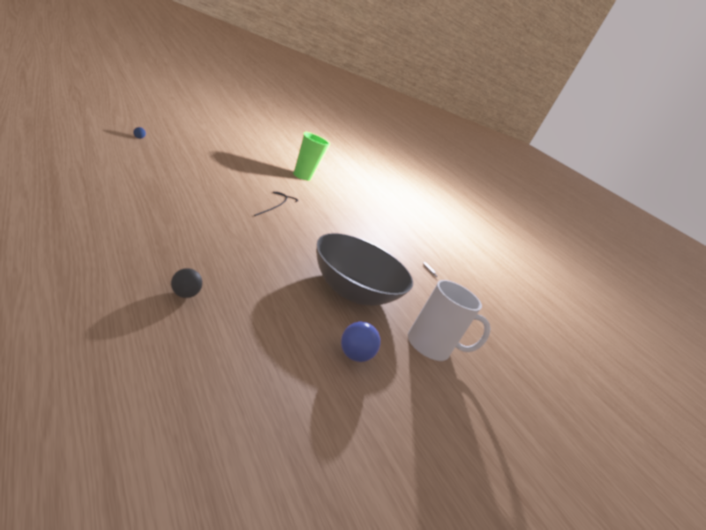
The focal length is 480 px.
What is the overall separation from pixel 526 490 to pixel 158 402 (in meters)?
0.464

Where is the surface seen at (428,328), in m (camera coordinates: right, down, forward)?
(0.122, 0.102, 0.771)

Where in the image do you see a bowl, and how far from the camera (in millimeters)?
[361, 269], 922 millimeters

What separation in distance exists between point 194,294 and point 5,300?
8.11 inches

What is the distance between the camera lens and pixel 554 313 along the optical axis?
1.207m

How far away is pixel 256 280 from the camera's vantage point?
765 millimetres

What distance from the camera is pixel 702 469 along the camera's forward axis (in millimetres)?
849

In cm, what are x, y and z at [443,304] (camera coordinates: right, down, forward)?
(14.2, 6.2, 75.0)

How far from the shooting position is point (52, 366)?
1.573 feet

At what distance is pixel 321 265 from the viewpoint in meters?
0.798

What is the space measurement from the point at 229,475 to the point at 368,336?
0.886 feet

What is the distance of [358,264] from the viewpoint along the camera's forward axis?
92.4 centimetres

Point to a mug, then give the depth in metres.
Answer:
[446, 321], 0.753 metres

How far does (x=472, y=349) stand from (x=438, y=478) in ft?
0.889

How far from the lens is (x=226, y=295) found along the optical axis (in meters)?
0.699

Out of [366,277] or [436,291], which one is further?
[366,277]

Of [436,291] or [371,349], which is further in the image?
[436,291]

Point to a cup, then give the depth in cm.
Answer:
(310, 155), 123.0 cm

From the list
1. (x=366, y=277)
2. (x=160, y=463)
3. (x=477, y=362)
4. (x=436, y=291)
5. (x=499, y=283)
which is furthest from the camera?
(x=499, y=283)

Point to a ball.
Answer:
[186,283]

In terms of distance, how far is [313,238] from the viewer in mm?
990
